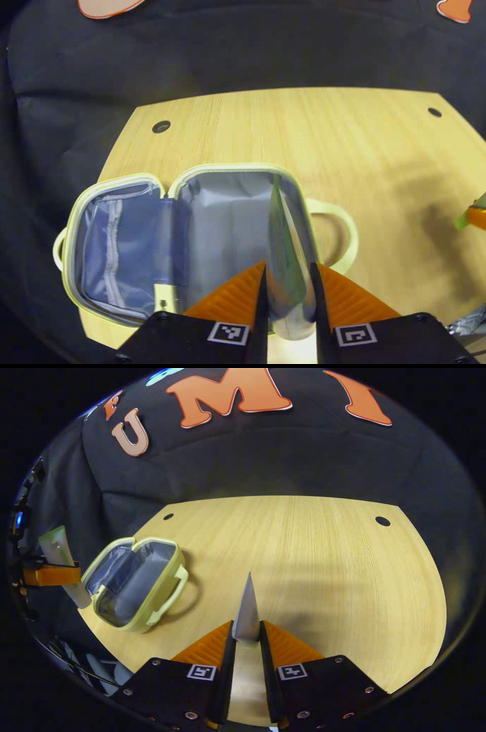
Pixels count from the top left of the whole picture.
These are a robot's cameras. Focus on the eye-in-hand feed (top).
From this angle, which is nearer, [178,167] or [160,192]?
[160,192]

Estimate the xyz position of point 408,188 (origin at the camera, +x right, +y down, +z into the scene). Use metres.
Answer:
(0.346, 0.020, 0.383)

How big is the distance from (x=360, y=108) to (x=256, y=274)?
62.1cm

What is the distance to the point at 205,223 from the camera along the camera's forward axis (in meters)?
0.398

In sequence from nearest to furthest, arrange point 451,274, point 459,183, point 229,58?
point 451,274
point 459,183
point 229,58

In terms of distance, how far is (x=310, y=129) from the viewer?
525 mm

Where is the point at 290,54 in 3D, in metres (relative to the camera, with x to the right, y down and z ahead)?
(0.106, -0.378, 0.491)

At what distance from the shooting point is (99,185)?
1.397 feet

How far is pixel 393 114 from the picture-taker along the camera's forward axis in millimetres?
523

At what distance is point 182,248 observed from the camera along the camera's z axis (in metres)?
0.343

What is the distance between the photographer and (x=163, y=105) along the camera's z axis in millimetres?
680

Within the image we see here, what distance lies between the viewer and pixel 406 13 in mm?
295

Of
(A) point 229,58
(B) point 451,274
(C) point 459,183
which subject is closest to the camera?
(B) point 451,274

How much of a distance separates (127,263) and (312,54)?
68.7 centimetres

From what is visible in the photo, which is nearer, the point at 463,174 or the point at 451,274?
the point at 451,274

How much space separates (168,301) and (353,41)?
2.407 ft

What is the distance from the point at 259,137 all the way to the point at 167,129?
0.873 ft

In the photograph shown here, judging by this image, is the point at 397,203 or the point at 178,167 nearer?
the point at 397,203

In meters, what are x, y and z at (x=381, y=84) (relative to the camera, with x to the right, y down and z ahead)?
(0.437, -0.364, 0.565)

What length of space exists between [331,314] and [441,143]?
0.644 meters

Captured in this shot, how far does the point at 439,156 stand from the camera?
41.1 cm

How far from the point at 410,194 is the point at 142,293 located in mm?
557

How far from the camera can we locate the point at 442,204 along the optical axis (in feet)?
1.113
